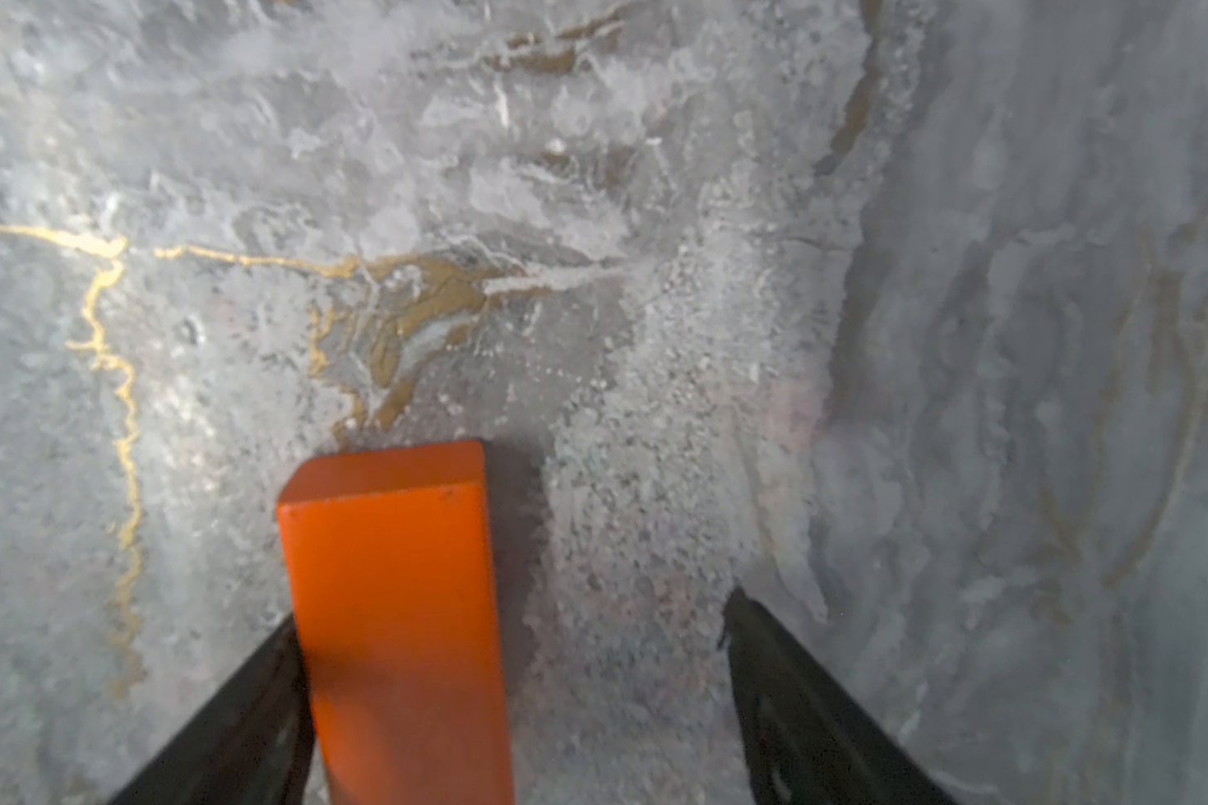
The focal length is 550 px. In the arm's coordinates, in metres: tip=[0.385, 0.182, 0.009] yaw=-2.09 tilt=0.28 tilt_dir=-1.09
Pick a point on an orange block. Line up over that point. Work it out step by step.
Orange block: pixel (395, 609)
Where the gripper would land: (533, 630)
Gap right in the picture ≈ -0.022 m
Gap up in the picture ≈ 0.018 m
Picture right, in the arm's axes = (cos(yaw), sin(yaw)) = (cos(-2.09), sin(-2.09)) = (-0.496, -0.868)
Picture up, in the arm's axes = (-sin(yaw), cos(yaw)) = (0.868, -0.496)
Move = gap right × picture right + gap up × picture up = -0.022 × (-0.496, -0.868) + 0.018 × (0.868, -0.496) = (0.027, 0.010) m
Goal = tip + move = (0.385, 0.182) + (0.027, 0.010) = (0.412, 0.192) m
Distance to move = √(0.027² + 0.010²) = 0.029 m
Already lined up (within 0.02 m)? 0.029 ≥ 0.02, so no
